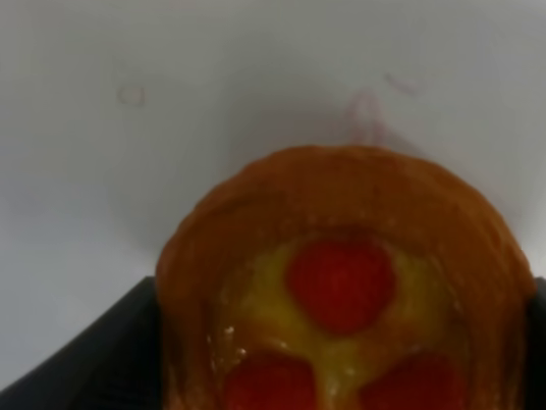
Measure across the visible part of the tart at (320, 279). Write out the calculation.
Real size: about 6.4 cm
Opposite edges: (156, 279), (533, 279)
Apparent size = 533 - 156 = 377 px
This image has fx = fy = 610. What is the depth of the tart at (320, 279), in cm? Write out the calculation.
Depth = focal length * real size / apparent size = 610 * 6.4 / 377 = 10.4 cm
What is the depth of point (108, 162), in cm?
11.6
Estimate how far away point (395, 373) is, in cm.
9.8
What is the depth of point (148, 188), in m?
0.117
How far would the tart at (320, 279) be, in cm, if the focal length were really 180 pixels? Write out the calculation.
Depth = focal length * real size / apparent size = 180 * 6.4 / 377 = 3.1 cm
